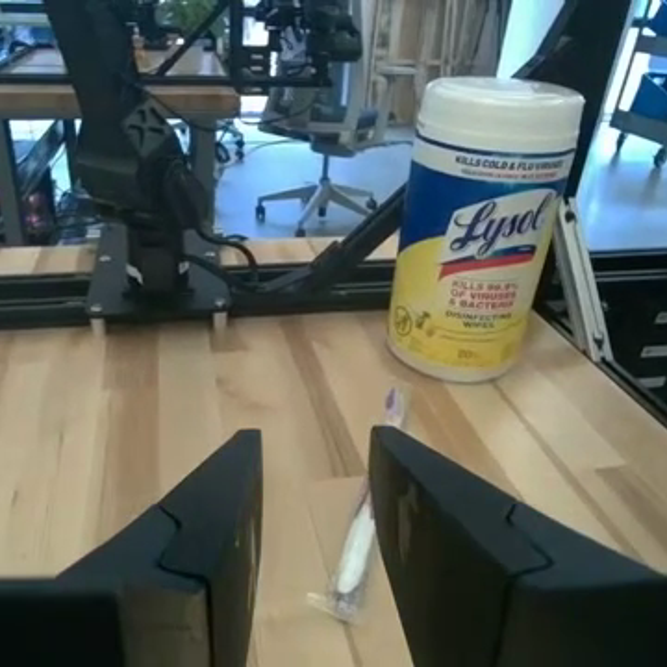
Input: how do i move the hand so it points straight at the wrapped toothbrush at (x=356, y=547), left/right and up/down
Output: 39 mm to the right / 164 mm down.
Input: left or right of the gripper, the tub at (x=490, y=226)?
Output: Right.
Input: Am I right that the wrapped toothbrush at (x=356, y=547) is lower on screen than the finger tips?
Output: Yes.
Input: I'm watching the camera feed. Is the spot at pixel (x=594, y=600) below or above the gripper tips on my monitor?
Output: Below.
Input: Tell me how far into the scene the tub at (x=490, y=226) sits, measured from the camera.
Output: Approximately 406 mm.
